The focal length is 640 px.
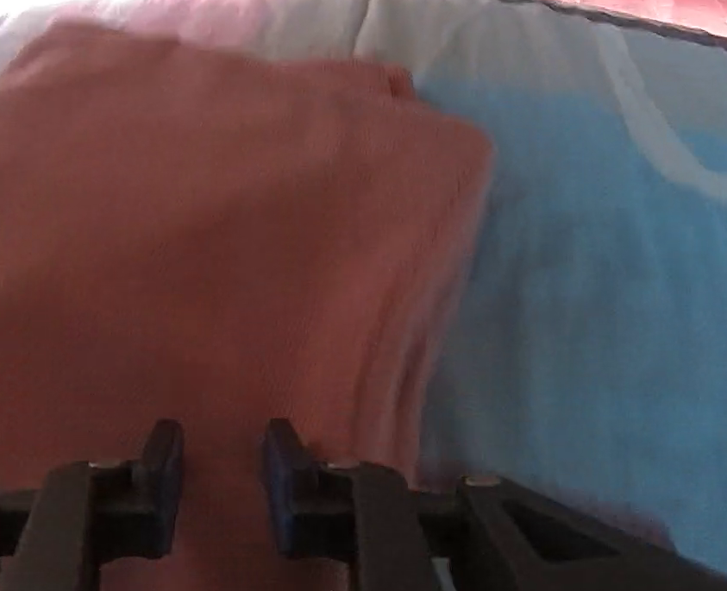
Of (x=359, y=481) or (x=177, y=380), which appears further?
(x=177, y=380)

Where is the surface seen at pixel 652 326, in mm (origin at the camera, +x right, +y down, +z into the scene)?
(112, 12, 228)

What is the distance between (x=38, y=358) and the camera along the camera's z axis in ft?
0.516

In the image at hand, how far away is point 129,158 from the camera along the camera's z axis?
0.693 ft

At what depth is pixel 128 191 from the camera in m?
0.200

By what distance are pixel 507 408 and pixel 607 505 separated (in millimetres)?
46

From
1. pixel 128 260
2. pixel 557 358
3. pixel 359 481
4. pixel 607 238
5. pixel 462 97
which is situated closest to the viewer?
pixel 359 481

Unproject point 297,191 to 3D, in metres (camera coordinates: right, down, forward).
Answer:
(-0.021, -0.034, 0.207)

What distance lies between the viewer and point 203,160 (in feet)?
0.698

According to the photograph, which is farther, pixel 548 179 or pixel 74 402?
pixel 548 179

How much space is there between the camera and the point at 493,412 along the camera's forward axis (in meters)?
0.201

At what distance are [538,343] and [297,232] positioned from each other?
0.094 m

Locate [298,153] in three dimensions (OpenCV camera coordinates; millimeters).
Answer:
(-22, -50, 219)

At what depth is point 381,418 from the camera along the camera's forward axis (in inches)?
6.28

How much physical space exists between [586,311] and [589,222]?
0.050 metres

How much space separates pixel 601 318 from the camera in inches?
9.04

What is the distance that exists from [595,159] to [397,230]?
5.71 inches

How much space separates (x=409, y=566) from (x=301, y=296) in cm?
11.7

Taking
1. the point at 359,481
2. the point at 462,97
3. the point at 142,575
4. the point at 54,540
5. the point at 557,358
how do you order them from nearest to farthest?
the point at 54,540, the point at 359,481, the point at 142,575, the point at 557,358, the point at 462,97

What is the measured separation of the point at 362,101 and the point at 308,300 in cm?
10.2

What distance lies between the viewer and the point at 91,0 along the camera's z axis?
40.1 centimetres

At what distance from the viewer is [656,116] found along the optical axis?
32.4 cm
